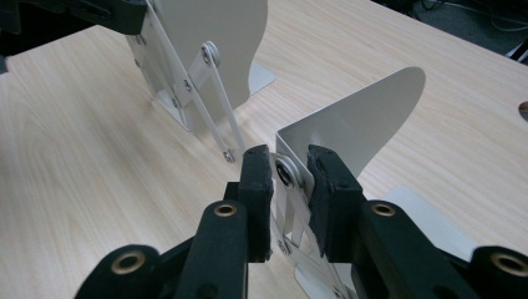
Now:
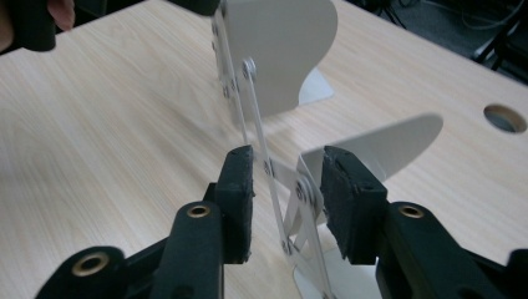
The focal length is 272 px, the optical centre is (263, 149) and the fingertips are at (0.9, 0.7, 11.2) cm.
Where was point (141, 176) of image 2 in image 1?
[143, 170]
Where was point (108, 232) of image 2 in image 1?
[107, 226]
